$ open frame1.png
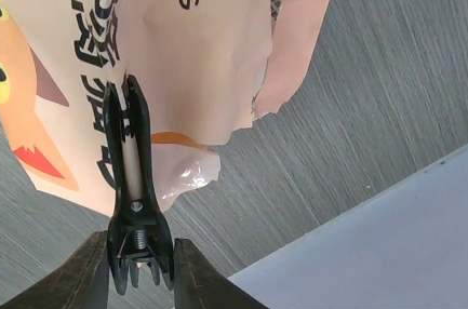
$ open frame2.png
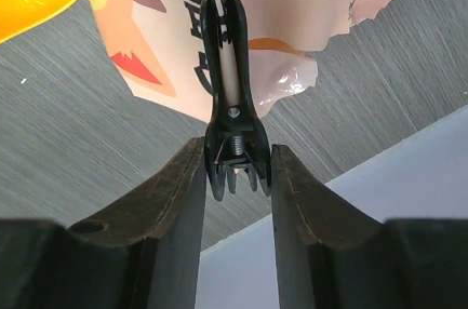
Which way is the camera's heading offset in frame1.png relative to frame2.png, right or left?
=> Right
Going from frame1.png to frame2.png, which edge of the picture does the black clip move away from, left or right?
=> Left
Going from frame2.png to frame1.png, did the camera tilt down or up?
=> Up
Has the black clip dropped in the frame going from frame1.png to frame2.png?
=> No
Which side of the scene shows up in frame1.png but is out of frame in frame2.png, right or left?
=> Right
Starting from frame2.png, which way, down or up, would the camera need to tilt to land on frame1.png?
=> Up
